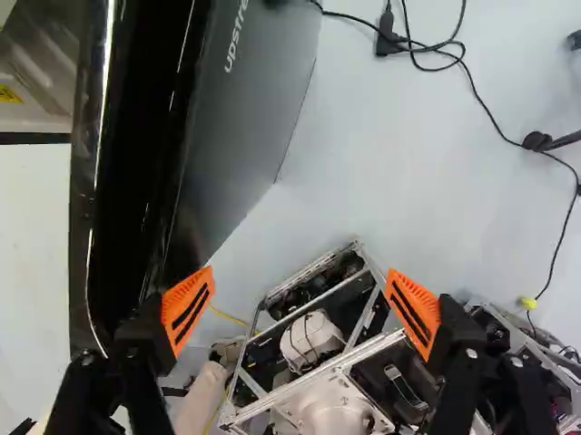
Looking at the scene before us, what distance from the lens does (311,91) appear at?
795mm

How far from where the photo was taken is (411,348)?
1.611 feet

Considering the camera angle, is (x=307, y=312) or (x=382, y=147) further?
(x=382, y=147)

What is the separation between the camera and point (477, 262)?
3.305 ft

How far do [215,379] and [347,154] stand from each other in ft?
3.755

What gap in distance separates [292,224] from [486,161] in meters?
0.828

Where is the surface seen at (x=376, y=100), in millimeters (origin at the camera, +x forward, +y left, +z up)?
(797, -286, 469)

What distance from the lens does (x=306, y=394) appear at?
1.596 feet

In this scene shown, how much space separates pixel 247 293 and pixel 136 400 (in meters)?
1.015

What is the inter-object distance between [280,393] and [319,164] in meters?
0.744

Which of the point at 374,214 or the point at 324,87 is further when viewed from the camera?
the point at 374,214

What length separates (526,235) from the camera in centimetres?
96.9

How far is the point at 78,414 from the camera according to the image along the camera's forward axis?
0.078 m

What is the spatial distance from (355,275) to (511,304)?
1.013m

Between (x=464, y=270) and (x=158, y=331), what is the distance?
1257 mm

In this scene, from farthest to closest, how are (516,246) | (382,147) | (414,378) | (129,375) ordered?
1. (516,246)
2. (382,147)
3. (414,378)
4. (129,375)

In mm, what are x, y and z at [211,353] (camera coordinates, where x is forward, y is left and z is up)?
(1119, 455, -660)

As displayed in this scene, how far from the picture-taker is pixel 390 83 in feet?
2.560

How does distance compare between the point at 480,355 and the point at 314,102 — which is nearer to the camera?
the point at 480,355

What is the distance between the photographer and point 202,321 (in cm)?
110.7

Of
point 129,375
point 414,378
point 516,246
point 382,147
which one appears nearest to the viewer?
point 129,375

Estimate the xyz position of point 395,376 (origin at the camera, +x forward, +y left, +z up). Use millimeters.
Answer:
(511, -229, -357)

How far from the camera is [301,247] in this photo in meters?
0.972
